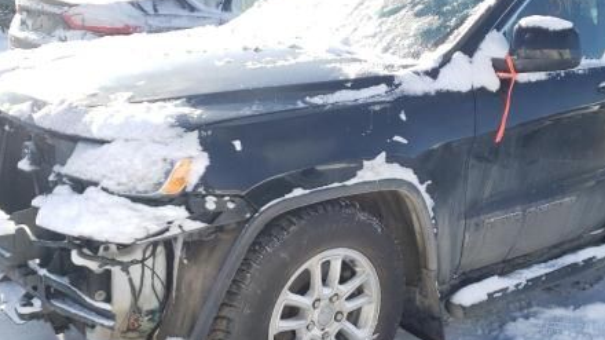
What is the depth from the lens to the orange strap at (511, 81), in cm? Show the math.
Opposite edges: (506, 54), (503, 138)
Real size across the line of sight ≈ 35.1 cm
Size in pixels = √((506 - 503)² + (138 - 54)²) = 84 px
Focal length ≈ 710 px
Depth = focal length × real size / size in pixels = 710 × 35.1 / 84 = 296.7 cm
